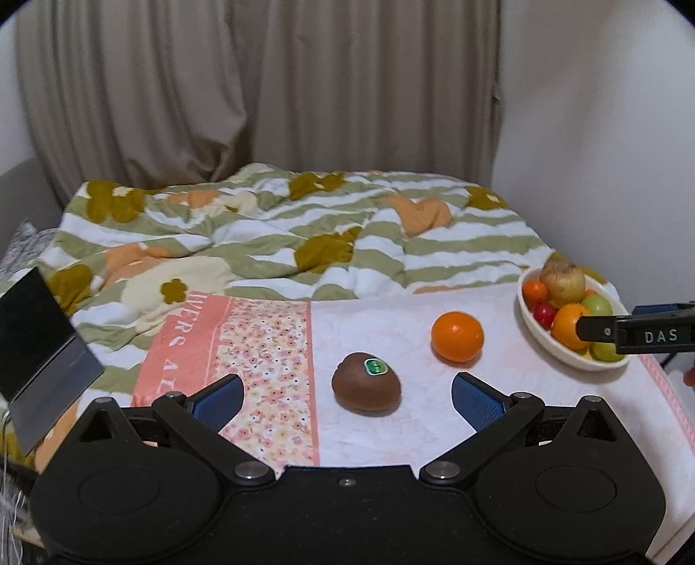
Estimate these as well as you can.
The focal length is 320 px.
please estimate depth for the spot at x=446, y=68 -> 110.2 centimetres.
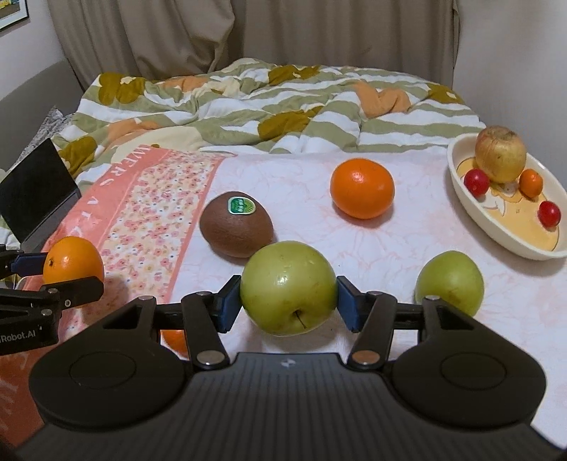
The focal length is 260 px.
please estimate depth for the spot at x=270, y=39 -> 109.9 centimetres.
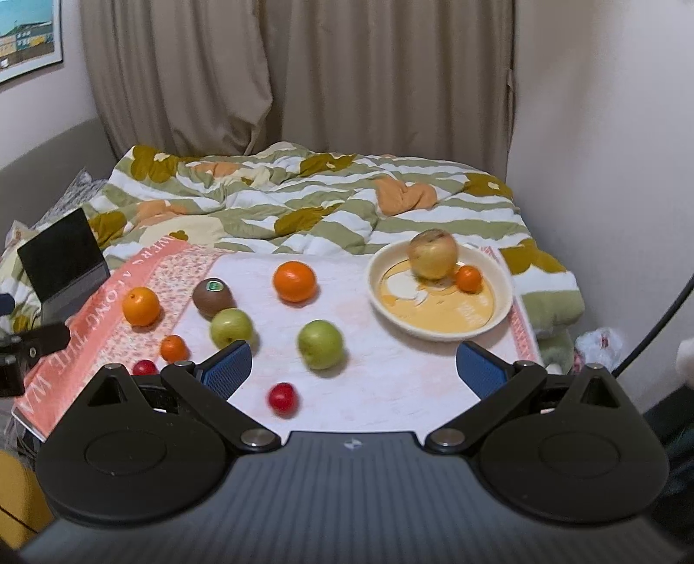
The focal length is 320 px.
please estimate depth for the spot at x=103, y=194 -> 99.8 centimetres.
